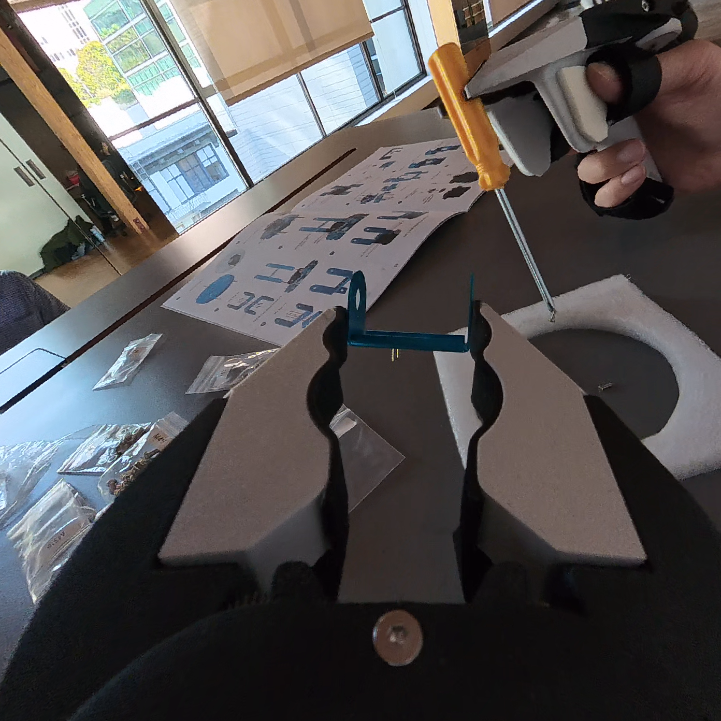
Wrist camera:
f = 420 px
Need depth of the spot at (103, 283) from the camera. 278.7 centimeters.
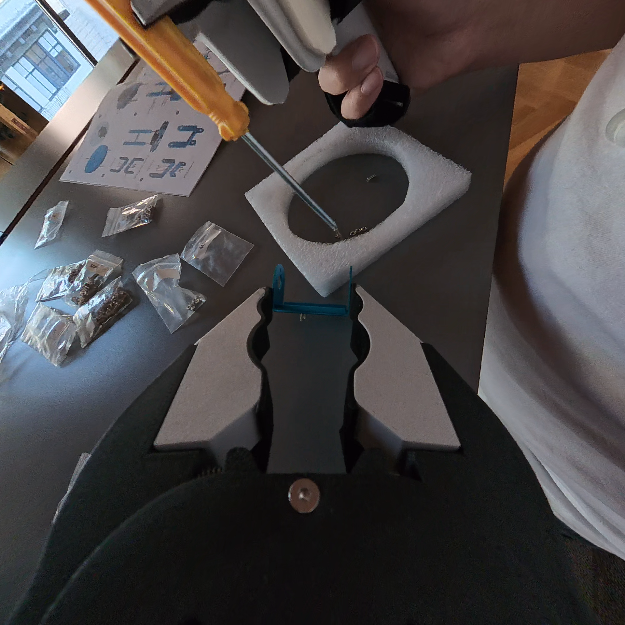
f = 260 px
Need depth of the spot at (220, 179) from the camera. 25.9 centimeters.
